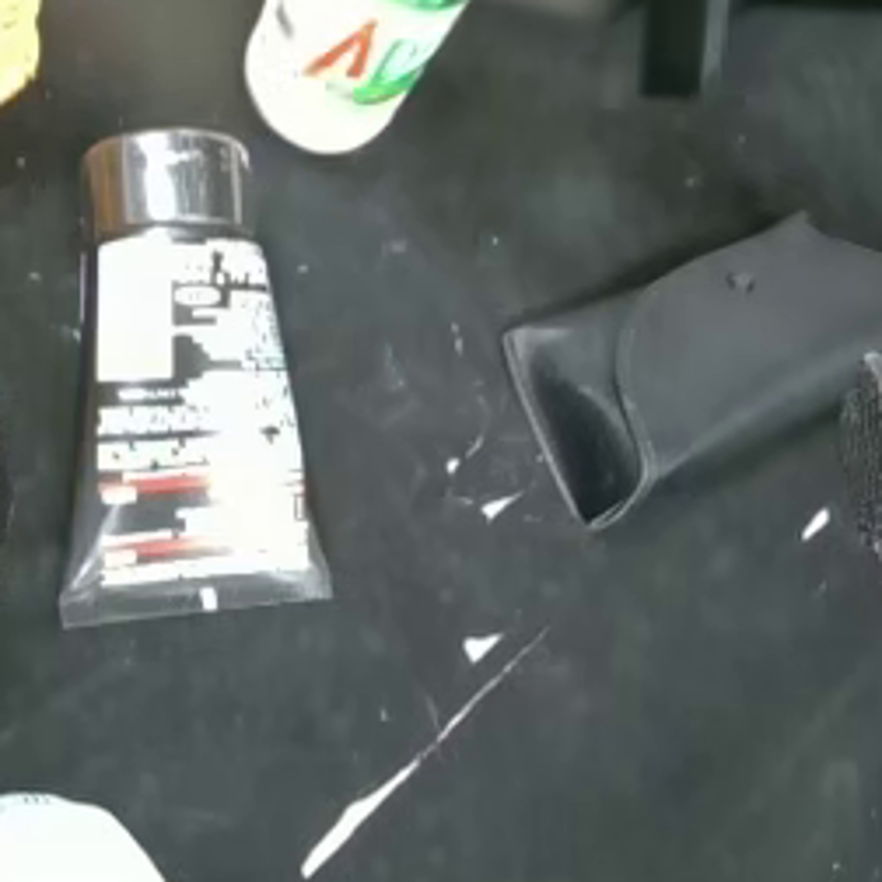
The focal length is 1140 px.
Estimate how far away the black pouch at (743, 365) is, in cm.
38.4
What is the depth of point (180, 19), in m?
0.375
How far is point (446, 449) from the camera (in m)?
0.354
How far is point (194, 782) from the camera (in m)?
0.291
